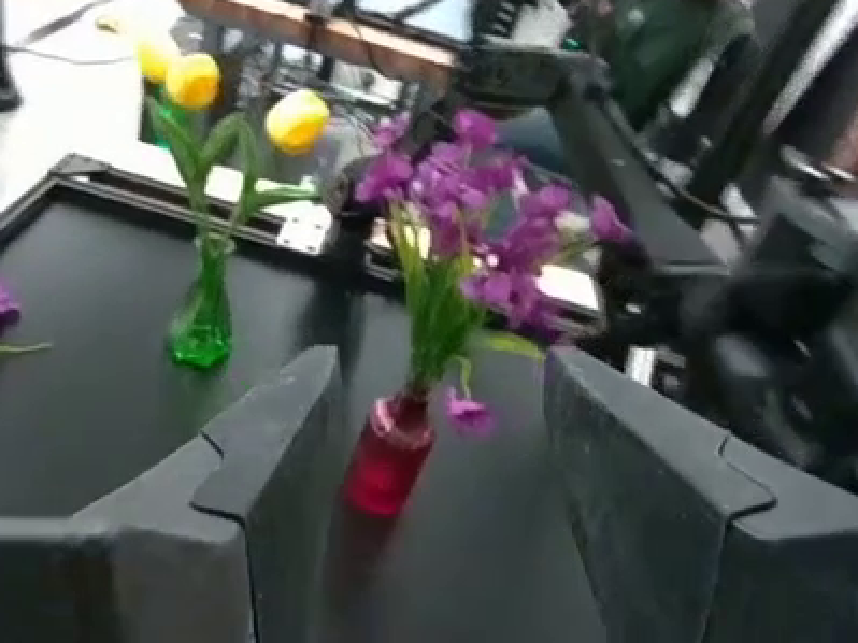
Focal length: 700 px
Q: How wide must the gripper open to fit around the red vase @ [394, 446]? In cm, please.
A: Around 5.5 cm, I'd say.
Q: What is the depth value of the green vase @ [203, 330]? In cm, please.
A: 68.7 cm from the camera.
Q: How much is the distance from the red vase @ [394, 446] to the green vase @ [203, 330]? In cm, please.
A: Around 23.9 cm, point to point.
